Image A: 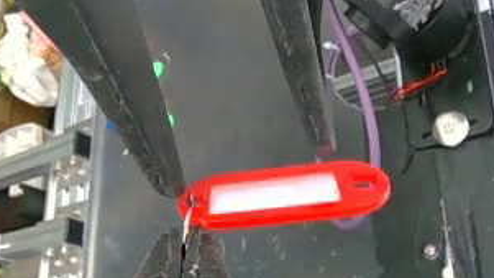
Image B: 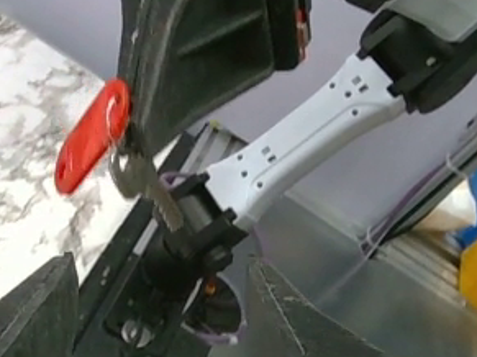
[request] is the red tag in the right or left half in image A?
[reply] right
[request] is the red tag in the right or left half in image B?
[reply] left
